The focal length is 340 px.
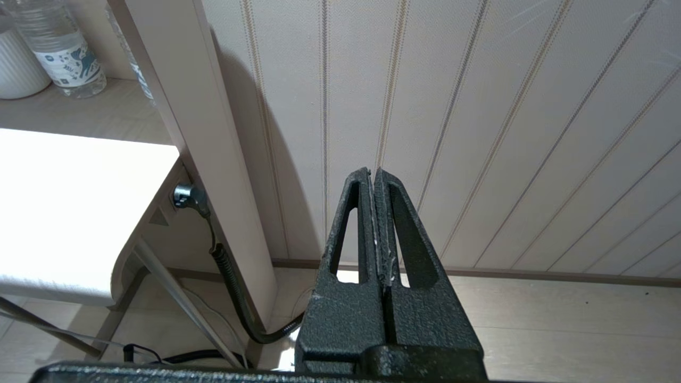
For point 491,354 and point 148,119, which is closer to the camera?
point 148,119

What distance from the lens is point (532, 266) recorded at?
39.03 inches

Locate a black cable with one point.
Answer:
(233, 297)

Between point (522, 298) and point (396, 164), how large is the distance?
2.433 ft

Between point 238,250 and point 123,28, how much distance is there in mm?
457

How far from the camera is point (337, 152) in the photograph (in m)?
0.70

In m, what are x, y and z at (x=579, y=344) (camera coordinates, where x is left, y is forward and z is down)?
(-0.717, 1.023, 0.459)

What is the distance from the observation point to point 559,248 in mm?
905

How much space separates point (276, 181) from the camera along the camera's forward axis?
2.651 feet

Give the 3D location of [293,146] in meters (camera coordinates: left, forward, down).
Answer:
(0.097, 0.708, -0.095)

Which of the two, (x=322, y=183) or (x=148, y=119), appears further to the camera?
(x=322, y=183)

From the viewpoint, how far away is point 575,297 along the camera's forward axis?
1.11 meters

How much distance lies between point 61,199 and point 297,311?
81.3 cm

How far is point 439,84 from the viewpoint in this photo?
0.57 metres

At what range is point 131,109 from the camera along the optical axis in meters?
0.53

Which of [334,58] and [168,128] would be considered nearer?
[168,128]

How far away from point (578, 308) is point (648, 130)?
2.371 ft

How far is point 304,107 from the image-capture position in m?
0.63
